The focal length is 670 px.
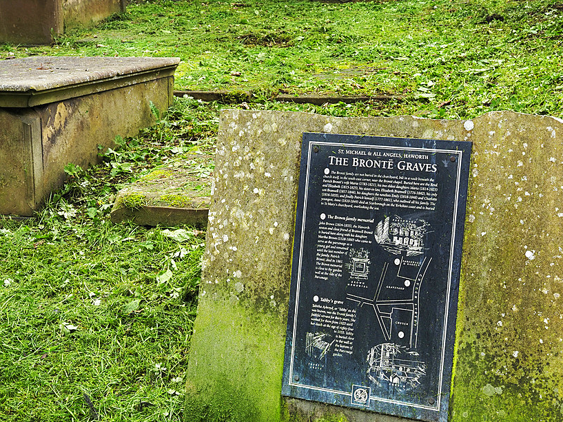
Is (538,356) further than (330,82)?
No

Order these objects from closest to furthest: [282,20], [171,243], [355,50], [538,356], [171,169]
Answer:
[538,356] → [171,243] → [171,169] → [355,50] → [282,20]

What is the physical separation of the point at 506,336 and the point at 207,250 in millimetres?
1163

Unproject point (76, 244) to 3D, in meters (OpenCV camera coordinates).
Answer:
(-1.24, 0.20, 4.03)

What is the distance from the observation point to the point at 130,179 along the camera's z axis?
4.69m

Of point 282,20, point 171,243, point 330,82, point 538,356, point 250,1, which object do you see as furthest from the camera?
point 250,1

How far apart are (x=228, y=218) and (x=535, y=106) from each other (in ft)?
11.1

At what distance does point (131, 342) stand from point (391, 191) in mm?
1546

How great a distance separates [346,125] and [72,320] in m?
1.78

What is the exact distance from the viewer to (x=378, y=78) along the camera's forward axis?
6595mm

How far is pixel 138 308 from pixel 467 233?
5.90ft

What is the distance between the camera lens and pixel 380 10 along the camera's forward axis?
10406 mm

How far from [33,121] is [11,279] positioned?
1.05m

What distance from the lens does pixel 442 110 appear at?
5263 millimetres

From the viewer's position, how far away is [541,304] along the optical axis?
2339 millimetres

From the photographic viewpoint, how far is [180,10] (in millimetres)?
11165

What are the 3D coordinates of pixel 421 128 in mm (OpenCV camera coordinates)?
(514, -304, 2476)

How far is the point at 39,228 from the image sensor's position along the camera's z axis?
13.6ft

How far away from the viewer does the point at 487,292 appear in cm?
238

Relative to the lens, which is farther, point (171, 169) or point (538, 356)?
point (171, 169)

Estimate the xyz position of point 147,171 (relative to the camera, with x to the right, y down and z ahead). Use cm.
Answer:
(-96, -28, 477)

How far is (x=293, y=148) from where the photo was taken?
8.47 feet

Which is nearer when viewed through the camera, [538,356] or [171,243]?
[538,356]
